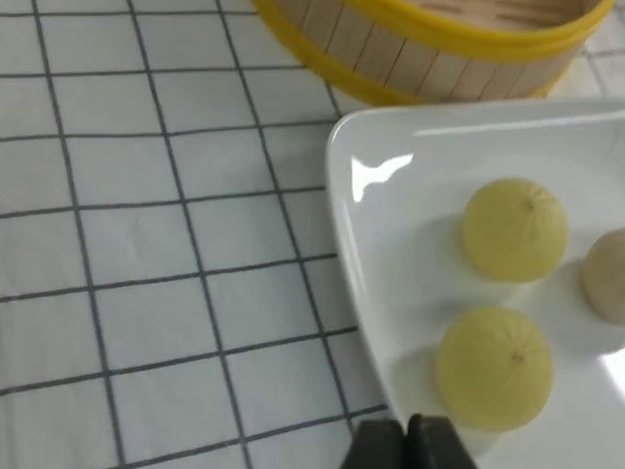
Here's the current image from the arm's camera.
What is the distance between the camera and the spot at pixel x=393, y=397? Somewhere near 35.3 cm.
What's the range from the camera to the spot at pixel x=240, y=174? Estimated at 41.5 cm.
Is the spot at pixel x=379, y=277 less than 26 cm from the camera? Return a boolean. False
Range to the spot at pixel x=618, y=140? Approximately 48.4 cm.
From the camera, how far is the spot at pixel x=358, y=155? Its depth is about 42.0 cm.
